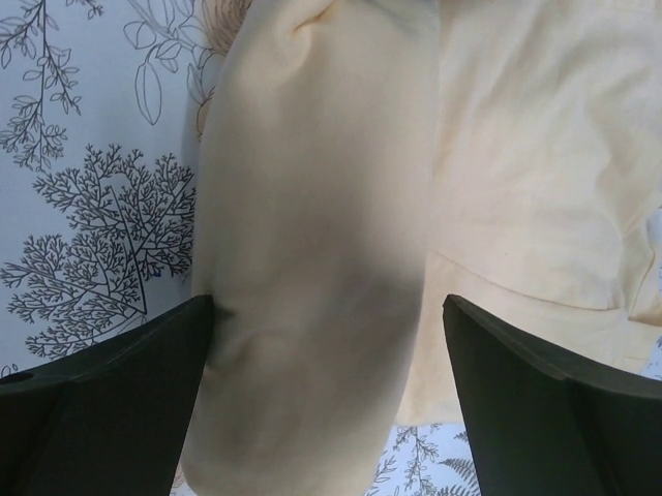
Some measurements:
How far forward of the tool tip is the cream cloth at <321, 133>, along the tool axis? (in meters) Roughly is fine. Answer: 0.03 m in the pointing direction.
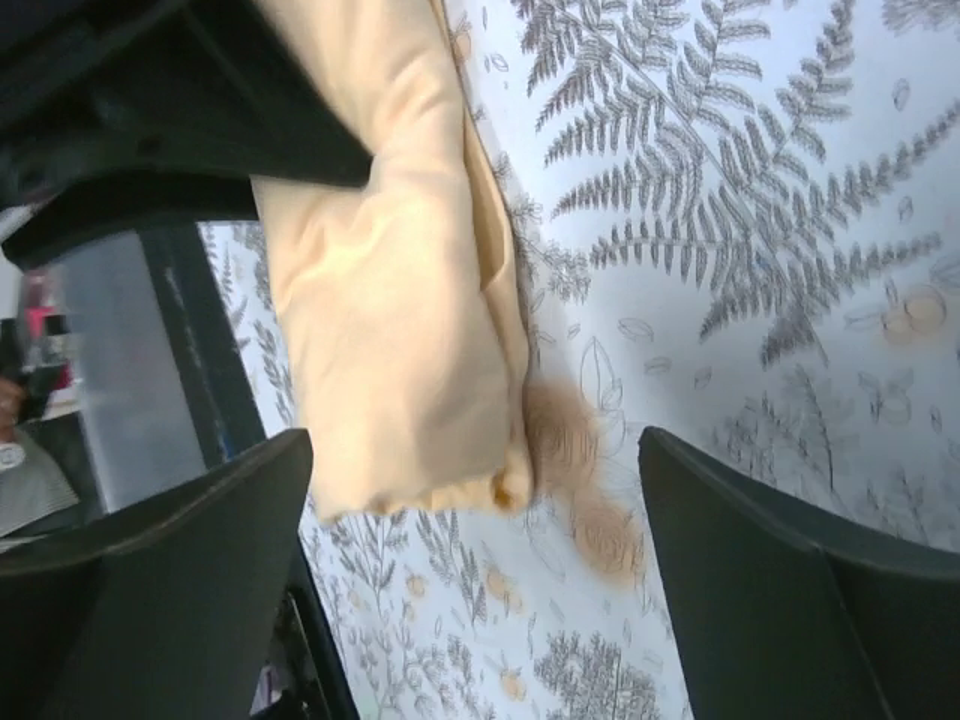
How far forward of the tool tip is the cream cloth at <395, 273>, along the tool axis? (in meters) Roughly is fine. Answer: 0.08 m in the pointing direction.
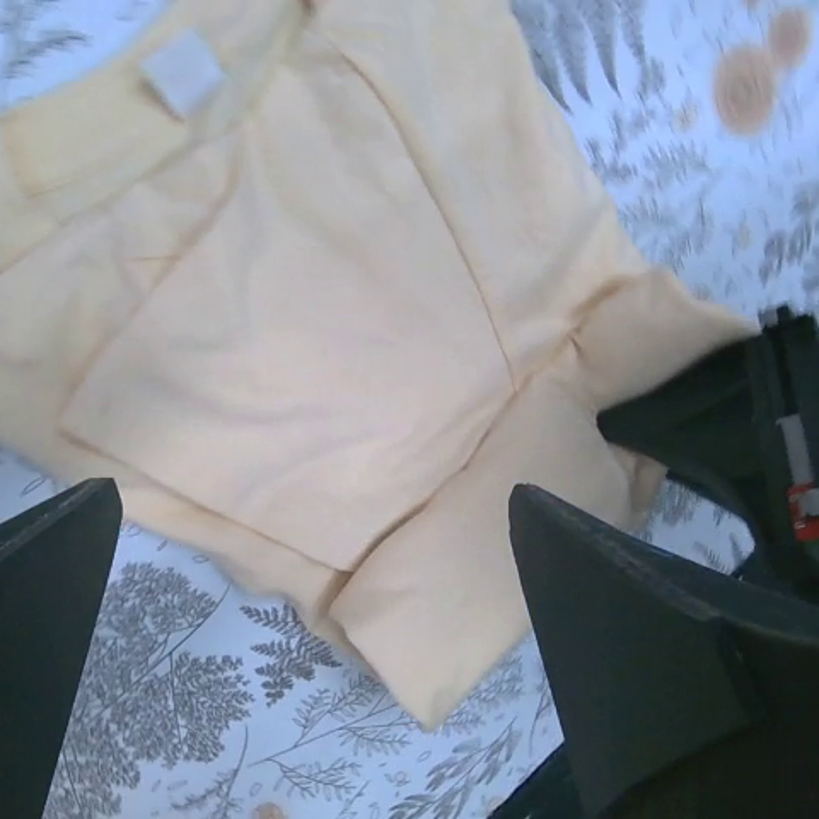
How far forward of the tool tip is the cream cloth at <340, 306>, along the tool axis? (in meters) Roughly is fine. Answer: 0.15 m in the pointing direction.
